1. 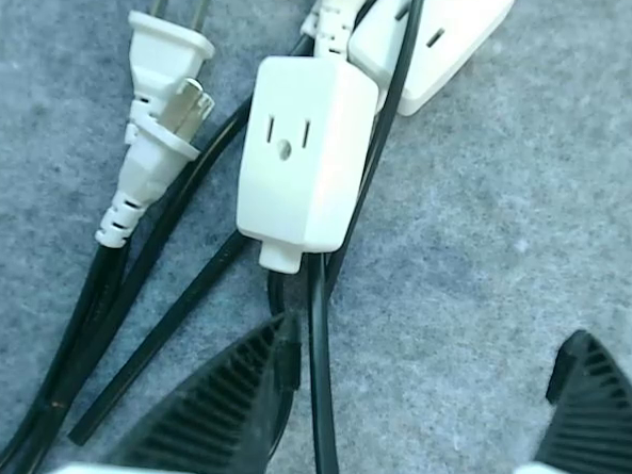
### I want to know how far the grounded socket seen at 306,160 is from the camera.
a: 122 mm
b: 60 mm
a

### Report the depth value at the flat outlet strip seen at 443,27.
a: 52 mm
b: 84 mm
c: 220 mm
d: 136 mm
d

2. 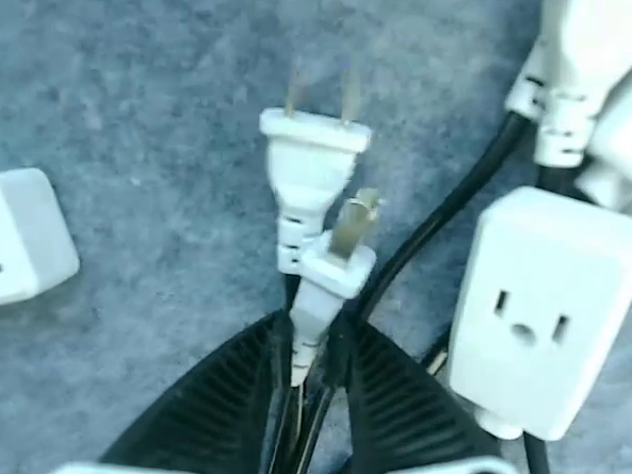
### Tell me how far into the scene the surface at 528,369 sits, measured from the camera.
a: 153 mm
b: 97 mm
b

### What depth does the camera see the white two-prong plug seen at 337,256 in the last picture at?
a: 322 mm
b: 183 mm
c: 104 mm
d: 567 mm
c

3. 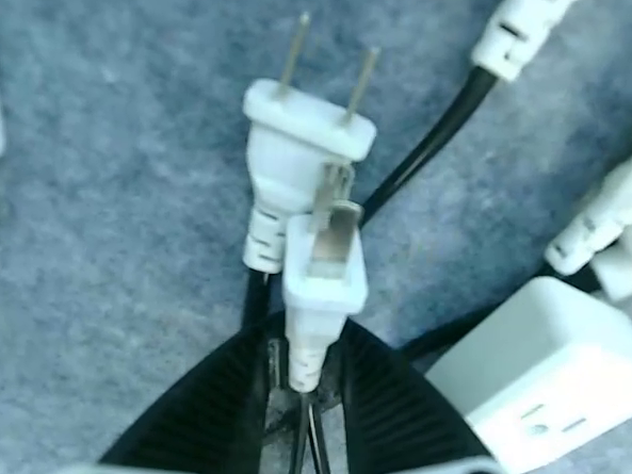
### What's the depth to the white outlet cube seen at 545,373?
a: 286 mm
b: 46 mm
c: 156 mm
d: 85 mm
d

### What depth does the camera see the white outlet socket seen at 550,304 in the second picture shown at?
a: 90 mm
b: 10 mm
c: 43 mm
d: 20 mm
a

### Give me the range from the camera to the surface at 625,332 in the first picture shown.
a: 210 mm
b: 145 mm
b

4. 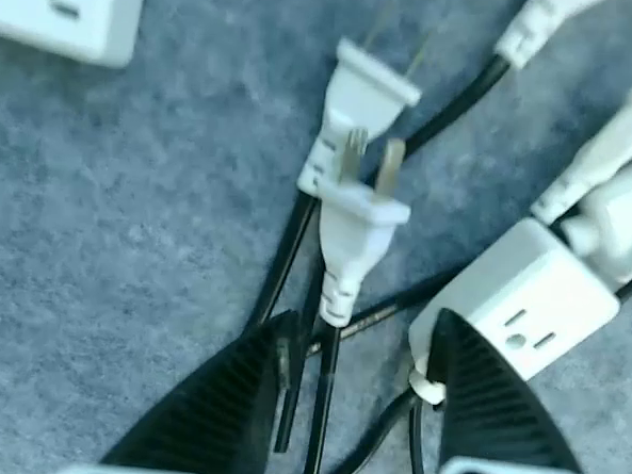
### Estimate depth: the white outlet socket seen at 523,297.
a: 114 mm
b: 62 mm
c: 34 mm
a

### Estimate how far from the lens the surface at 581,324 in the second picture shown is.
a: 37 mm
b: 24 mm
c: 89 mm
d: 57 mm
c

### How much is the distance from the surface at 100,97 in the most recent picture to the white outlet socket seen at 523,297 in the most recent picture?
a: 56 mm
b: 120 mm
b

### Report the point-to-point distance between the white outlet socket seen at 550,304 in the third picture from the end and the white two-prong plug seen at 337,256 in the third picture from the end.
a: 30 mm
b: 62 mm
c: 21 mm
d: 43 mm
d

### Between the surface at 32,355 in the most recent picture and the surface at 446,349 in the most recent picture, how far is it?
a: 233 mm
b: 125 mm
b

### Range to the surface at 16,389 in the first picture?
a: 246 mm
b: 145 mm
b

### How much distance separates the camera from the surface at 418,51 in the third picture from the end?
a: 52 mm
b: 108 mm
b

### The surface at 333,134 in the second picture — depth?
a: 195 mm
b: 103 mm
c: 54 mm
b

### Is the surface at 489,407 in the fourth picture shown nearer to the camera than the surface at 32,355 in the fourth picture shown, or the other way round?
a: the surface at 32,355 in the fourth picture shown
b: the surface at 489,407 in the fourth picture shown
b

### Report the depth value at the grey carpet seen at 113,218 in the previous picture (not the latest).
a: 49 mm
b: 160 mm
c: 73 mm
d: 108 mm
d

